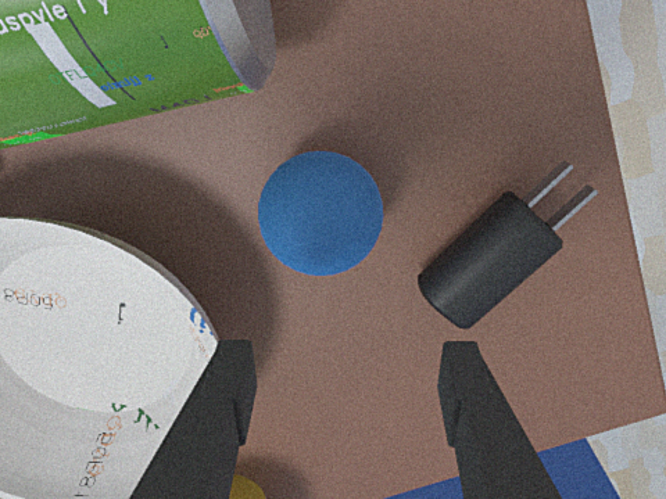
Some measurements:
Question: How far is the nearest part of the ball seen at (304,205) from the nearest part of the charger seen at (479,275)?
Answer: 25 millimetres.

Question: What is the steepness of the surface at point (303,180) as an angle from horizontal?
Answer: 51 degrees.

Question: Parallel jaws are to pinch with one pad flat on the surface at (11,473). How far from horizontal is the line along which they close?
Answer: 23 degrees.

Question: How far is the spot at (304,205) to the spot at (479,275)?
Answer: 65 millimetres.

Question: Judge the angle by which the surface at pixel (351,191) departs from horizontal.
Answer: 50 degrees.

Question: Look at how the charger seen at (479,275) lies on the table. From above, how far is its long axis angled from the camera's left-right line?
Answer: 49 degrees.

